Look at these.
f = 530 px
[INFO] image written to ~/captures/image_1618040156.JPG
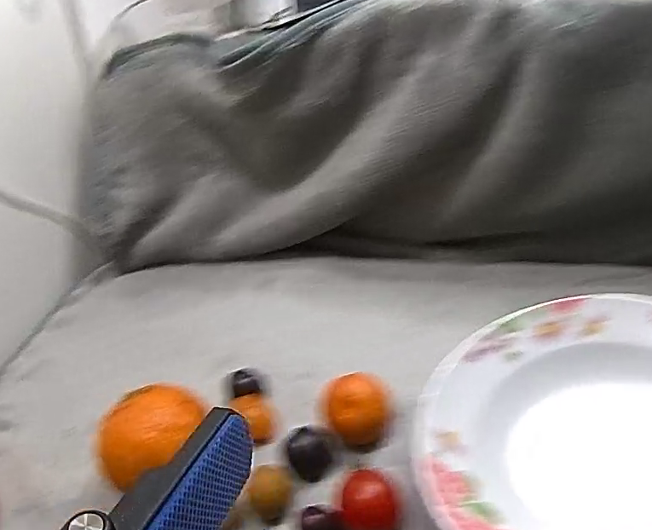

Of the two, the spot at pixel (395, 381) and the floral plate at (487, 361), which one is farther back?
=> the spot at pixel (395, 381)
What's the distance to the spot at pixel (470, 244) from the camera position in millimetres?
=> 379 mm
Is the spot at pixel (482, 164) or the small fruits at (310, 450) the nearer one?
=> the small fruits at (310, 450)
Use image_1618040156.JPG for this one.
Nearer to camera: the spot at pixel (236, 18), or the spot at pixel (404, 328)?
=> the spot at pixel (404, 328)
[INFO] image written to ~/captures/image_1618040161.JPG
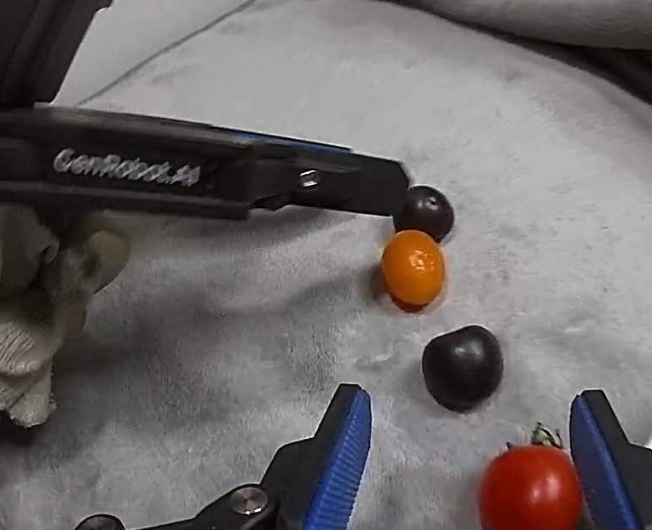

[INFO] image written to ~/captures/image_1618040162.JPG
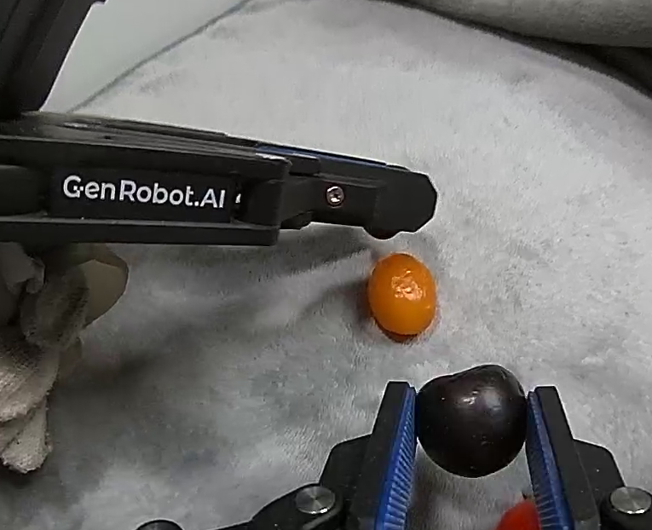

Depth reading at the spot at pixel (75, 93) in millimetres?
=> 356 mm
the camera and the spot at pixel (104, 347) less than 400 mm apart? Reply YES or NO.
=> YES
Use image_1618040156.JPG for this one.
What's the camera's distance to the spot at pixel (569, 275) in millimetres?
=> 331 mm
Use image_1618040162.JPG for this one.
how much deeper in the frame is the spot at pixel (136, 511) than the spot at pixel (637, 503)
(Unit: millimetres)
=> 96 mm
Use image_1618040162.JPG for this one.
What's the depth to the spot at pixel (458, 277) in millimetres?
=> 187 mm
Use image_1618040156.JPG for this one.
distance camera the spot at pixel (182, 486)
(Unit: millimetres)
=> 88 mm
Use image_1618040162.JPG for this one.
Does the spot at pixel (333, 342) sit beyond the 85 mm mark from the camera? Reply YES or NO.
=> YES
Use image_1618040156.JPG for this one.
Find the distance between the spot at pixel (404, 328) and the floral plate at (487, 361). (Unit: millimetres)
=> 83 mm
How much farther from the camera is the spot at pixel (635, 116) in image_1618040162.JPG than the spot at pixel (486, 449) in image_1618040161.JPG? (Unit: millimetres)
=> 56 mm
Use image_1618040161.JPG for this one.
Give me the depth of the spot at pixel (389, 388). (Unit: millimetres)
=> 180 mm
